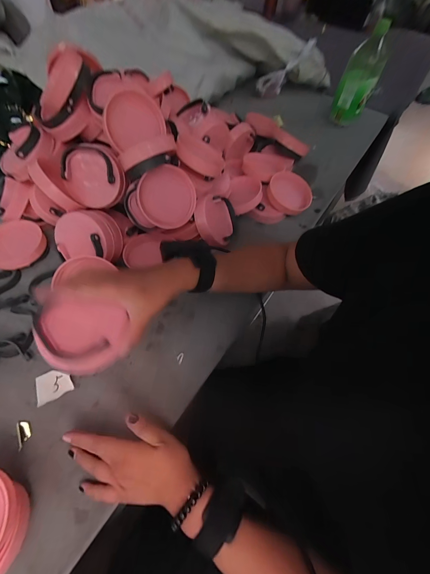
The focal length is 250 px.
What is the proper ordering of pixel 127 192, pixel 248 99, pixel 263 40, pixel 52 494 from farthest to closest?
pixel 248 99, pixel 263 40, pixel 127 192, pixel 52 494

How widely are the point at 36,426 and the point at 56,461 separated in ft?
0.173

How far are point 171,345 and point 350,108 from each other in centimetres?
77.3

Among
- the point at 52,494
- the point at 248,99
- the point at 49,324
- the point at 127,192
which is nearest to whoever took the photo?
the point at 49,324

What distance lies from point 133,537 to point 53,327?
0.388 metres

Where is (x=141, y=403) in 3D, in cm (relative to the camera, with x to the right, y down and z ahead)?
(-10.0, 15.8, 34.5)

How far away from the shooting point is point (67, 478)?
11.96 inches

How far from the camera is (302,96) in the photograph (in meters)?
0.784

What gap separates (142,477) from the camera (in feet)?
0.911

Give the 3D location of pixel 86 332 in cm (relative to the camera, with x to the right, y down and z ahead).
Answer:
(-13.8, 4.9, 27.3)

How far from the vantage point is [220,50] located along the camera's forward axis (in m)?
0.729

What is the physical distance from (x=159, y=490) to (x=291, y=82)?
104.9 cm

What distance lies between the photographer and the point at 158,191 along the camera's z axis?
40.8 centimetres

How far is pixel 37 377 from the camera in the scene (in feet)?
1.158

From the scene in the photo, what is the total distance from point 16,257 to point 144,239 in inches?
8.54

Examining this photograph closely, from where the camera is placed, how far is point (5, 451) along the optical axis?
31.0 centimetres

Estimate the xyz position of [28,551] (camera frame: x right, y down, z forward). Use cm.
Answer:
(-19.6, 27.8, 26.6)

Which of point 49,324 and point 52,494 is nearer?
point 49,324

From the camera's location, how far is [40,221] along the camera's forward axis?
0.473 m

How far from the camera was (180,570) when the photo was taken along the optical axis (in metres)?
0.392

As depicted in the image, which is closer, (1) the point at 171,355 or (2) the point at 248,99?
(1) the point at 171,355

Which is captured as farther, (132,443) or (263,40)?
(263,40)

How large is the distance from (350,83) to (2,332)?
3.041 ft
